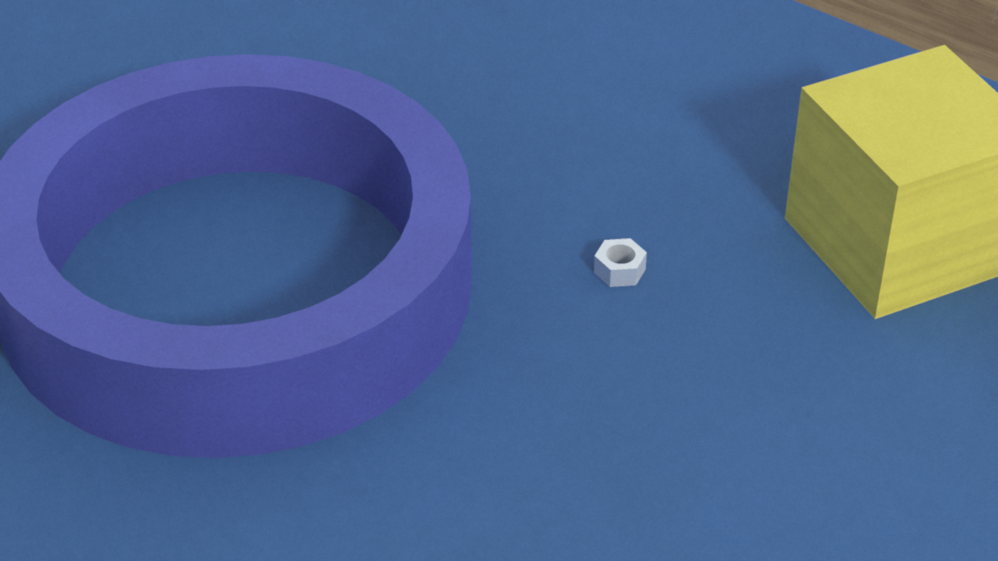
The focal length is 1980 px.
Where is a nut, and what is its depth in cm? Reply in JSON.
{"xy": [620, 255], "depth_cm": 42.3}
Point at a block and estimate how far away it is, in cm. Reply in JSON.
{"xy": [899, 179], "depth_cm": 38.9}
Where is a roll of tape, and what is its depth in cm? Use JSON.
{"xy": [254, 363], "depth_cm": 36.7}
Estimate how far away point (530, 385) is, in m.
0.397
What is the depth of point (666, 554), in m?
0.364
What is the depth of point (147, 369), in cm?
36.7
